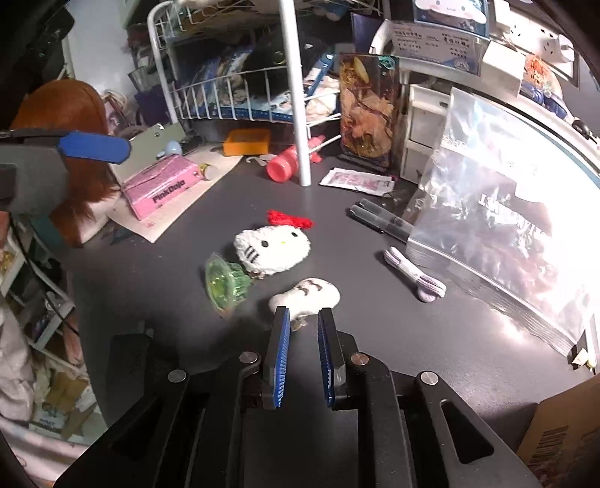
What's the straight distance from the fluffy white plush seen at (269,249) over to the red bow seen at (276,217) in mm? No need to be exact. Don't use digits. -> thirty-six millimetres
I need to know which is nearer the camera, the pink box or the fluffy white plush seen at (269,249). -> the fluffy white plush
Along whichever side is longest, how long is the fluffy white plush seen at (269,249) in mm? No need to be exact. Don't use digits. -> fifty-five millimetres
